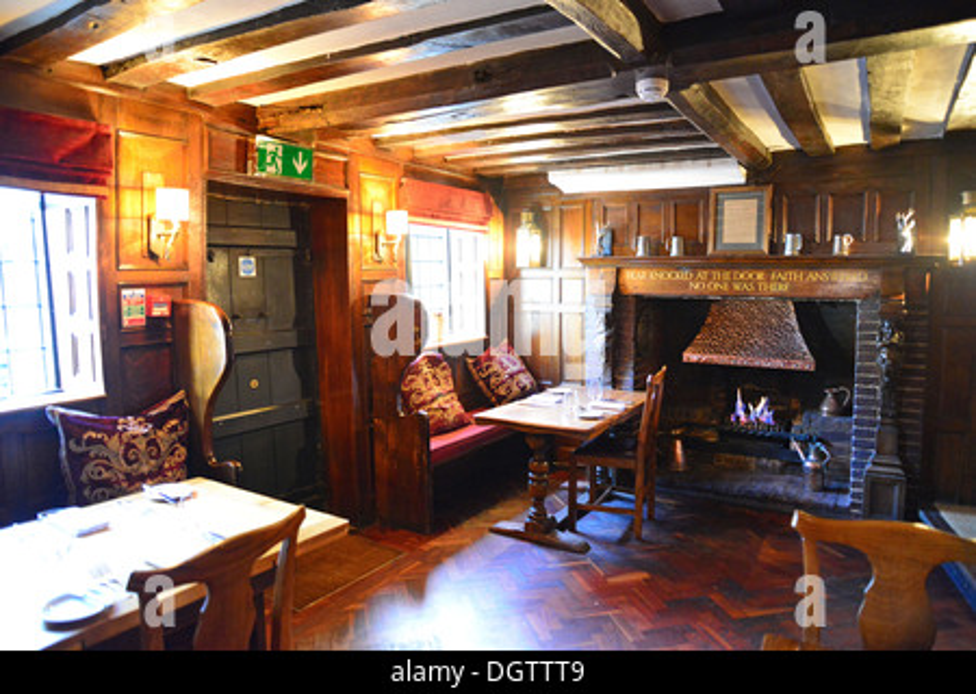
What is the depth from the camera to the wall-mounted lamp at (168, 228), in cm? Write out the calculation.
Edge pixels: (175, 187), (158, 261)
Real size across the line of sight ≈ 38.8 cm
Apparent size = √((175 - 158)² + (261 - 187)²) = 76 px
Focal length ≈ 650 px
Distance from the camera = focal length × real size / apparent size = 650 × 38.8 / 76 = 331.8 cm
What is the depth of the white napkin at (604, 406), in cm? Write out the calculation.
Edge pixels: (587, 405), (625, 405)
Real size across the line of sight ≈ 26.1 cm
Apparent size = 625 - 587 = 38 px
Distance from the camera = focal length × real size / apparent size = 650 × 26.1 / 38 = 446.4 cm
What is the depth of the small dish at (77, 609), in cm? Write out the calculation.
Edge pixels: (42, 618), (112, 600)
Real size across the line of sight ≈ 19.0 cm
Apparent size = √((112 - 42)² + (618 - 600)²) = 72 px
Distance from the camera = focal length × real size / apparent size = 650 × 19.0 / 72 = 171.5 cm
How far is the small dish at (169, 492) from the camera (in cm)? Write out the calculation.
Edge pixels: (144, 495), (196, 491)
Real size across the line of sight ≈ 21.2 cm
Apparent size = √((196 - 144)² + (495 - 491)²) = 52 px
Distance from the camera = focal length × real size / apparent size = 650 × 21.2 / 52 = 265.0 cm
